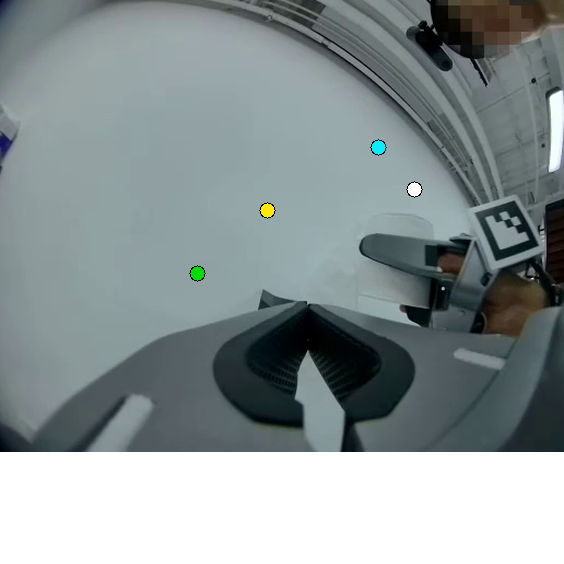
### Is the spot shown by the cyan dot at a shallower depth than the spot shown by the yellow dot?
no

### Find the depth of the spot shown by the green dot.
0.322 meters

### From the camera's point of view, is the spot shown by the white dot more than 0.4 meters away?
yes

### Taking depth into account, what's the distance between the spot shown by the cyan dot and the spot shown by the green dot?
0.901 meters

